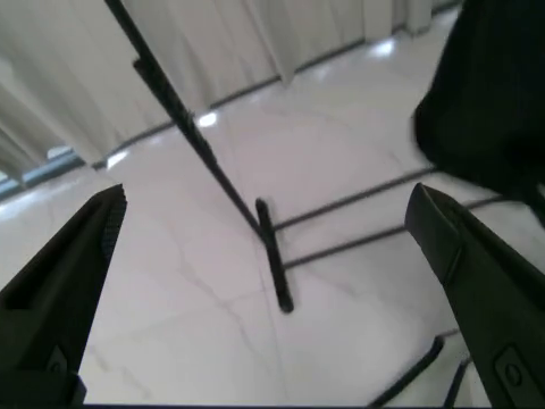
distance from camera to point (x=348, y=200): 1.19 m
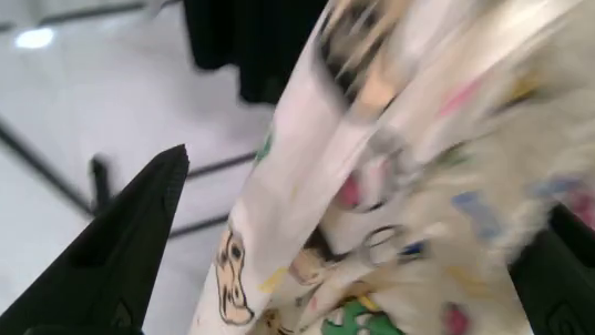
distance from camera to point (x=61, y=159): 0.94 m
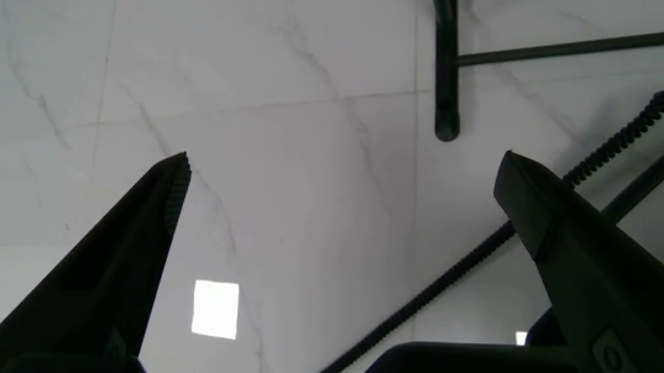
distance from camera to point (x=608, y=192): 0.60 m
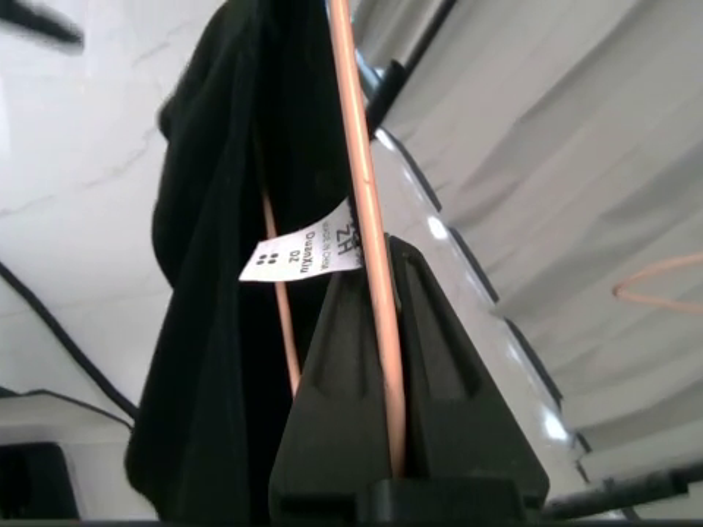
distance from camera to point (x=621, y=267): 1.36 m
